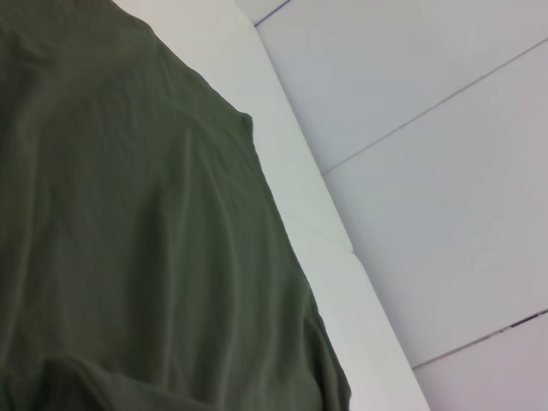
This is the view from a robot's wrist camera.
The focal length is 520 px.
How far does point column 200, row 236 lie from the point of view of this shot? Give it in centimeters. 42.8 cm
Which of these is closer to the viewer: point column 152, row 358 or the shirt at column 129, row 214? Point column 152, row 358
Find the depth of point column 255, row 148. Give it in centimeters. 68.0 cm
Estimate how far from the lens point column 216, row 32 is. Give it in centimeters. 83.3 cm
